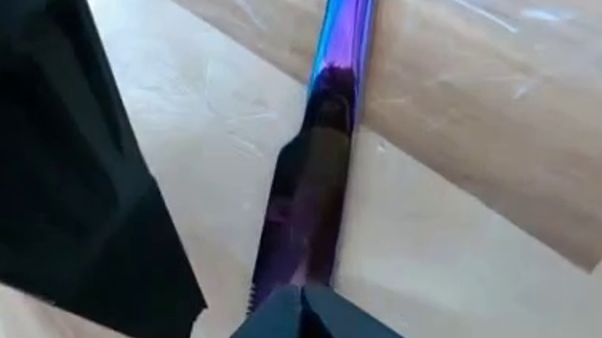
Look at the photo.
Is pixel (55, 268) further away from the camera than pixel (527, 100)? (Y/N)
N.
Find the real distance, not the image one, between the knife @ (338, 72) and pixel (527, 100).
About 44 mm.
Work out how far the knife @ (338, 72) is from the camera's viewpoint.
About 135 mm.
